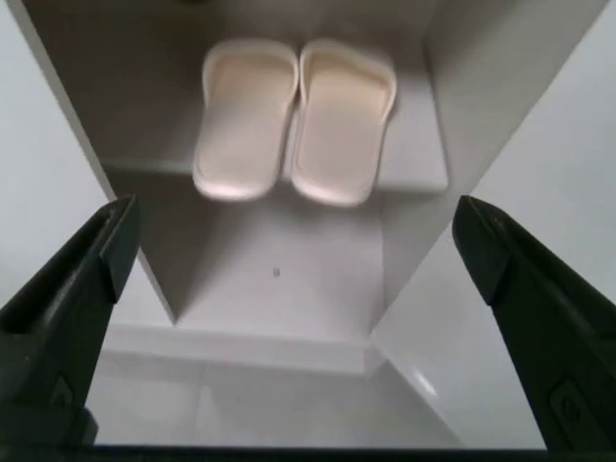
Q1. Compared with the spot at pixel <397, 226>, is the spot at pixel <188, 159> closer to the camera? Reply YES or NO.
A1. YES

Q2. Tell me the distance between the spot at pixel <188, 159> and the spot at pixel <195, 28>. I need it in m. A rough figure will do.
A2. 0.18 m

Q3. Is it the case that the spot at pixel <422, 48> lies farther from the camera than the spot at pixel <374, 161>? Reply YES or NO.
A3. YES

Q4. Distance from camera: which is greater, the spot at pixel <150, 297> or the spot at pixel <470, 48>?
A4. the spot at pixel <150, 297>

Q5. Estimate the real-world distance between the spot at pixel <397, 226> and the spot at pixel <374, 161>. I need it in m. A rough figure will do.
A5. 0.16 m

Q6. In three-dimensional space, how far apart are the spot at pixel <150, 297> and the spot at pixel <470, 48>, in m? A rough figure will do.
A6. 0.38 m

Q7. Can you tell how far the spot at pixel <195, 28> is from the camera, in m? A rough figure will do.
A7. 0.44 m

